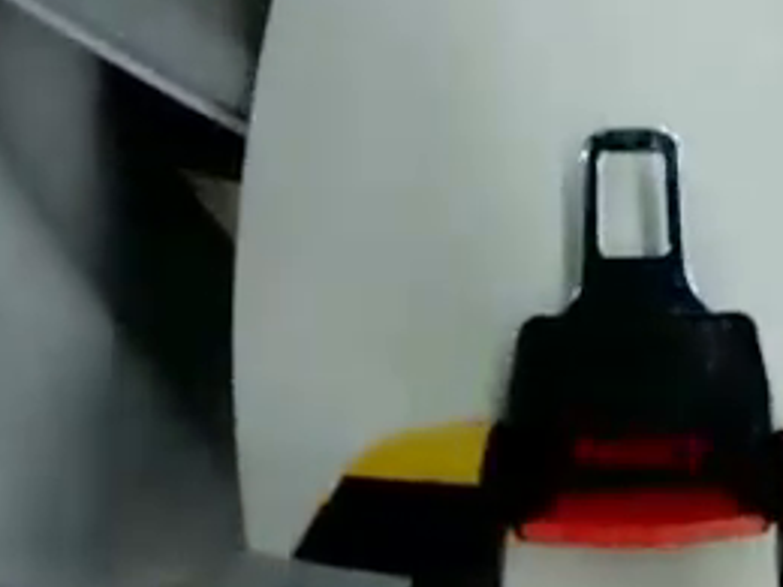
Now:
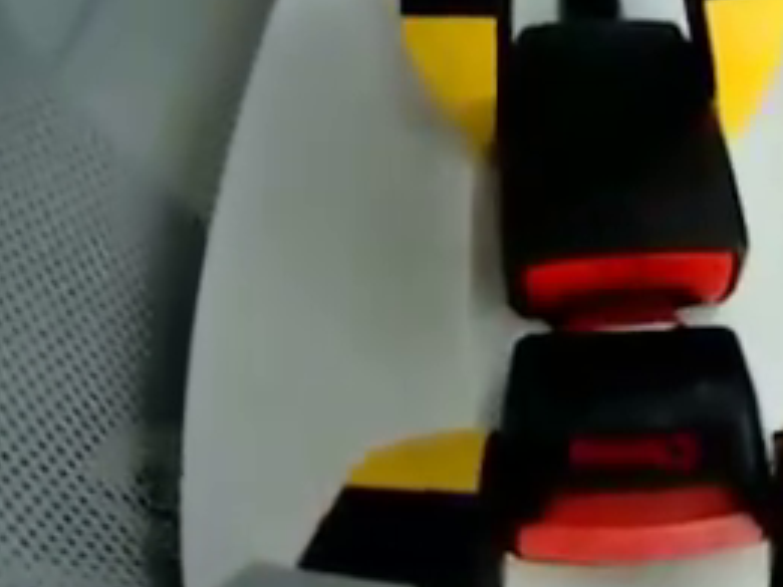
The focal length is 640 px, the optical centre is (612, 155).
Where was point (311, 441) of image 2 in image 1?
out of view
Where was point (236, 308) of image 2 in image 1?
out of view
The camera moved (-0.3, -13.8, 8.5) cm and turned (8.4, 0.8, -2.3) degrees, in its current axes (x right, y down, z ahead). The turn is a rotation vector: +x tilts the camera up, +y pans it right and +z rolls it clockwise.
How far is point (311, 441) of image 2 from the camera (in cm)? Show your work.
In image 1: out of view, so can't triangulate
Depth ≈ 12.6 cm
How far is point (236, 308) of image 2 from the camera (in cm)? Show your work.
In image 1: out of view, so can't triangulate
Depth ≈ 14.1 cm
